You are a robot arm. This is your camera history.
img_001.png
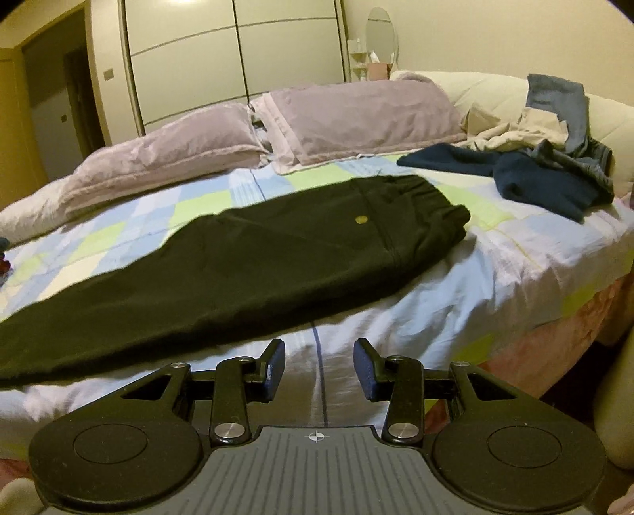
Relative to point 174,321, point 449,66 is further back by 31.0 inches.
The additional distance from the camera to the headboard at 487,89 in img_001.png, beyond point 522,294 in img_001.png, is 19.3 inches.
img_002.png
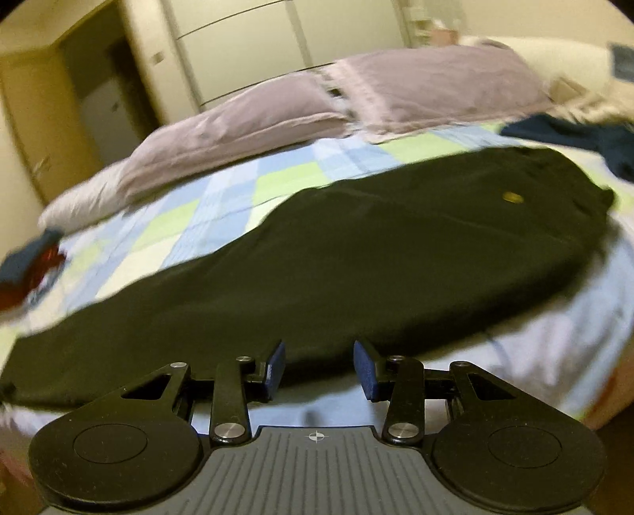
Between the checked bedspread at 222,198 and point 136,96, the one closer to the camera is the checked bedspread at 222,198.
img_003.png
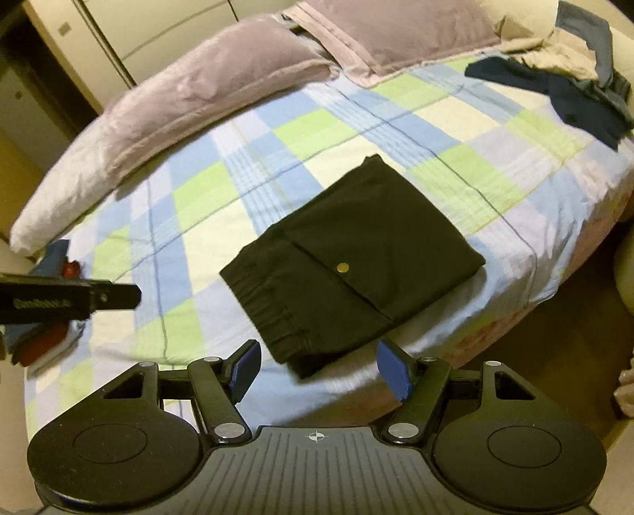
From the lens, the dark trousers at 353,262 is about 13.8 inches away.
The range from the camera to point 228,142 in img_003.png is 26.4 inches.
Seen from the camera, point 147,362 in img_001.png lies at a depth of 8.8 inches.
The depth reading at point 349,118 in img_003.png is 24.0 inches.
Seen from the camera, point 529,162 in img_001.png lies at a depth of 17.4 inches.
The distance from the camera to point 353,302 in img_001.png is 10.3 inches.
